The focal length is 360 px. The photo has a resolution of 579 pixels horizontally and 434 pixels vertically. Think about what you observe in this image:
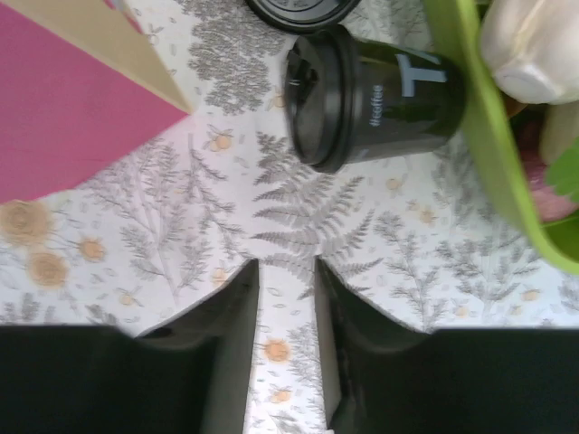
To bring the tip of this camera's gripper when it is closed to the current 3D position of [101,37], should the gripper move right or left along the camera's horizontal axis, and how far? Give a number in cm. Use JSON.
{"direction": "left", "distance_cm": 6.9}

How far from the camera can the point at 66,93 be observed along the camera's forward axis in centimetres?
13.0

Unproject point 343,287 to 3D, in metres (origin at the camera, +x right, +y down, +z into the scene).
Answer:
(0.016, 0.020, 0.108)

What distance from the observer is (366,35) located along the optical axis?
26.6 cm

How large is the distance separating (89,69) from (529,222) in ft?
0.81

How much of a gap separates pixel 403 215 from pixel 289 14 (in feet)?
0.57

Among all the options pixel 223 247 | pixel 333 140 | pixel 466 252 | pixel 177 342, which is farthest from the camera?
pixel 466 252

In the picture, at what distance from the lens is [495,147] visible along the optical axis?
0.22 metres

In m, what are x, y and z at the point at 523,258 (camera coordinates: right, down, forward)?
(0.210, 0.033, 0.316)

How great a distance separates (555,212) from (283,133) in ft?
0.66

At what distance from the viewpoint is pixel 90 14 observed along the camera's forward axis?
0.13 metres

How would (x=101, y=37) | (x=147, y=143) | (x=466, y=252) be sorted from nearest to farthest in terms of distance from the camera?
(x=101, y=37) → (x=147, y=143) → (x=466, y=252)

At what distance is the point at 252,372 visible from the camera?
0.31 metres

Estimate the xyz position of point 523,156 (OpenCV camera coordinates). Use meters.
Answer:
(0.157, -0.043, 0.237)

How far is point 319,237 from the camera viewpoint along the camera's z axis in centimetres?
29.4

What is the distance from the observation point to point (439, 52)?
26.4 centimetres

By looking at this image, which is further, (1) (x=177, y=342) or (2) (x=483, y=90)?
(2) (x=483, y=90)

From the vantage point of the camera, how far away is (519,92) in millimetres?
179

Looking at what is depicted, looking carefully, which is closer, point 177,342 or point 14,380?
point 14,380

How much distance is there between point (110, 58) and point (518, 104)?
8.79 inches

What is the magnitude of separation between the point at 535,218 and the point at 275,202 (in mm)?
178

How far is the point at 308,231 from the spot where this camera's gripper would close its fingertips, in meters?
0.14

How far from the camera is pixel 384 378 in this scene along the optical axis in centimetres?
4.8

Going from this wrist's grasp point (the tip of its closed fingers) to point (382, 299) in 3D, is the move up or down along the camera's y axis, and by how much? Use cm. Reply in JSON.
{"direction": "down", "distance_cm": 5.0}

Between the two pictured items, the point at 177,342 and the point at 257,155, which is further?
the point at 257,155

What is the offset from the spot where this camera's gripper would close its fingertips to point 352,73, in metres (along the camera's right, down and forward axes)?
(0.034, -0.096, 0.036)

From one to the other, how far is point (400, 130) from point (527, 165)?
0.319ft
